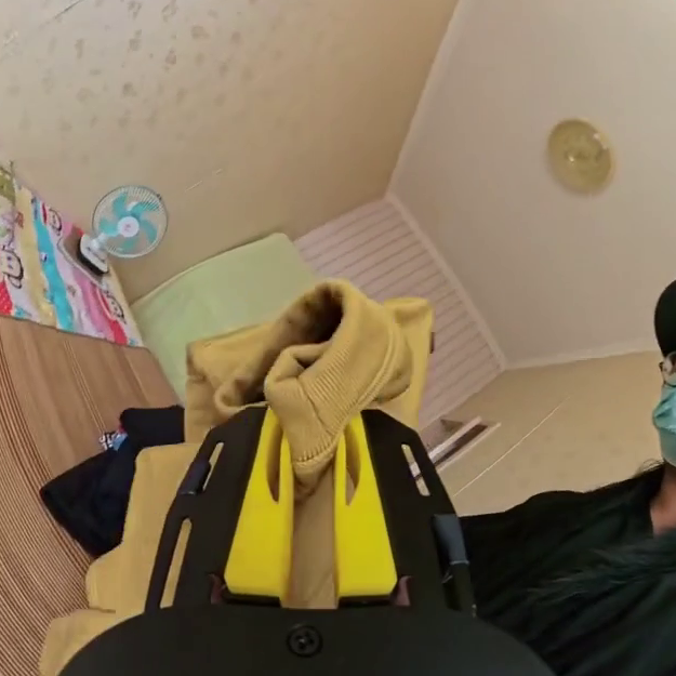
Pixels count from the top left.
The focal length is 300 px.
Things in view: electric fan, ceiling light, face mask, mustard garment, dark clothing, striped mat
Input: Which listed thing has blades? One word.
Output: Fan
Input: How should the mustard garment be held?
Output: Gently, without stretching the fabric
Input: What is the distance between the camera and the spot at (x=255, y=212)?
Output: 2.12 metres
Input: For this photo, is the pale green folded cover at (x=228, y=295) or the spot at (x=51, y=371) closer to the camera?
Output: the spot at (x=51, y=371)
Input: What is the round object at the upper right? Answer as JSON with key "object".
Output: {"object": "ceiling light"}
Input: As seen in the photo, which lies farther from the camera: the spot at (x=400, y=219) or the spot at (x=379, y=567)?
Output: the spot at (x=400, y=219)
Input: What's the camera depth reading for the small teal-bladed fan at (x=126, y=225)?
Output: 1.15 metres
